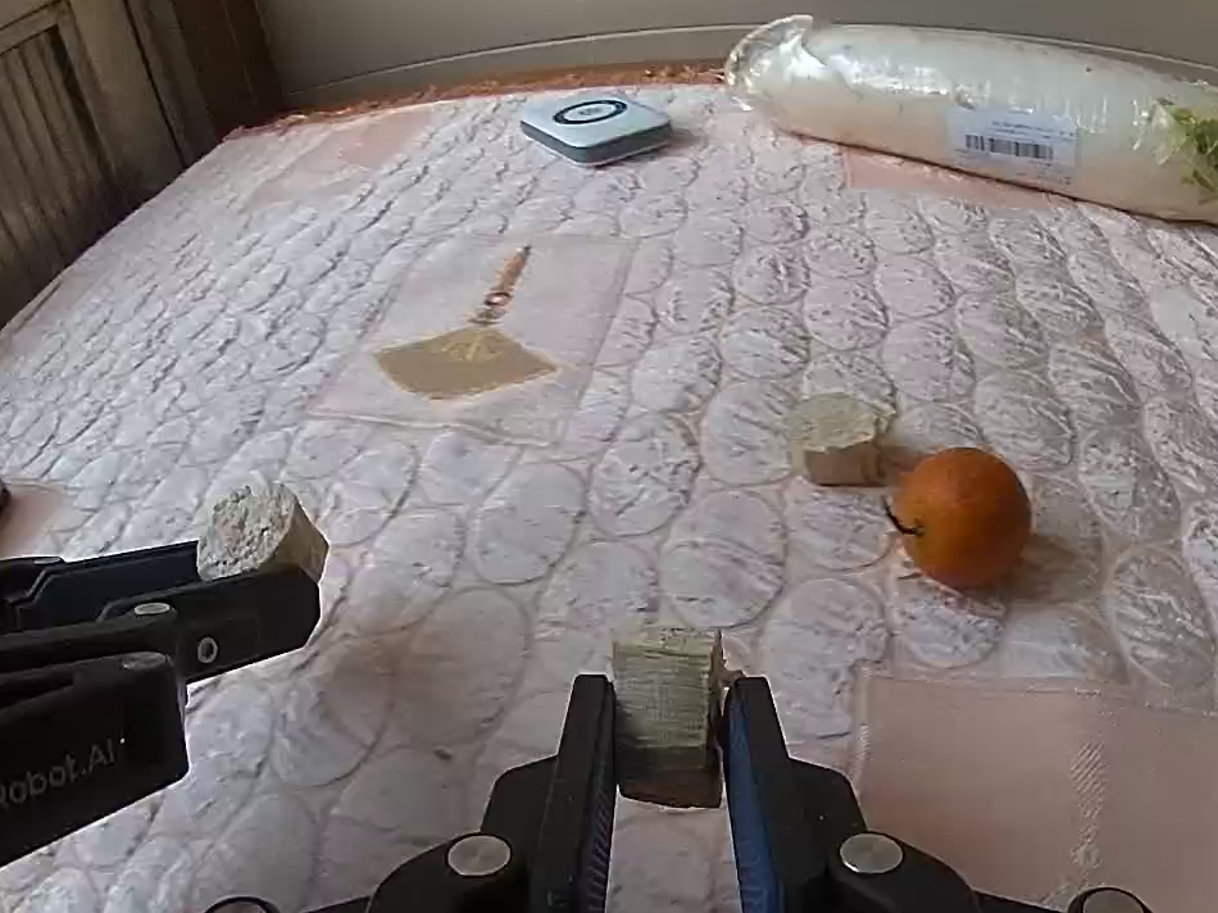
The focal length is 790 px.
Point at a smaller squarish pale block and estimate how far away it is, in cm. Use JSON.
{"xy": [671, 709], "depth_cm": 11.7}
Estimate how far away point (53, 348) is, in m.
0.365
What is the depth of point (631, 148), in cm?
38.9
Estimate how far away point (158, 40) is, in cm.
59.8
